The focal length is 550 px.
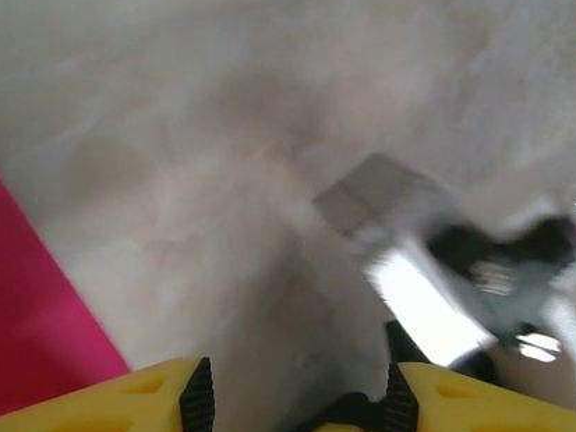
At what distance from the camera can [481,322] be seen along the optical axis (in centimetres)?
11.1

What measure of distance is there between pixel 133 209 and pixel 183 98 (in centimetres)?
2.9

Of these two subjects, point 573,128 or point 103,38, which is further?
point 573,128

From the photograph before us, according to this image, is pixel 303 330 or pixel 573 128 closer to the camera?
pixel 303 330

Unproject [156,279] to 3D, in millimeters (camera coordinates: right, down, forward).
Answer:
(-31, 15, 132)

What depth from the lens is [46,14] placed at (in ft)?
0.344

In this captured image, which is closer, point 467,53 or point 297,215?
point 297,215

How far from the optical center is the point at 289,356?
17.0cm

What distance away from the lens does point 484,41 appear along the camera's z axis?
246 mm

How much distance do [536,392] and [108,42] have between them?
0.406ft

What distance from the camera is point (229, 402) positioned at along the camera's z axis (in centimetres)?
15.4

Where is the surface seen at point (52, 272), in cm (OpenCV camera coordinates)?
(-4.8, 1.1, 11.2)

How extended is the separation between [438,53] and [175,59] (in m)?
0.127

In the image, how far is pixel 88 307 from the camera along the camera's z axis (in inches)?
4.71

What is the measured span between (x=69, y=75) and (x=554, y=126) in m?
0.301

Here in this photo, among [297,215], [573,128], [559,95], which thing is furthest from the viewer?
[573,128]

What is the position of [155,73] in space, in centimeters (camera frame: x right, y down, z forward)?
(-3.0, -3.3, 12.4)

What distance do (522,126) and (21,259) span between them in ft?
0.852

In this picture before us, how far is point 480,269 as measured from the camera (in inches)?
4.11

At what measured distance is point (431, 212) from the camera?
10.8cm

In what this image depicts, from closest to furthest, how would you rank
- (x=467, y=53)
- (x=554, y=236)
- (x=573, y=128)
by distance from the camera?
1. (x=554, y=236)
2. (x=467, y=53)
3. (x=573, y=128)

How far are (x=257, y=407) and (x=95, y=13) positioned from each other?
0.376 feet

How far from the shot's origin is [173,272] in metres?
0.135
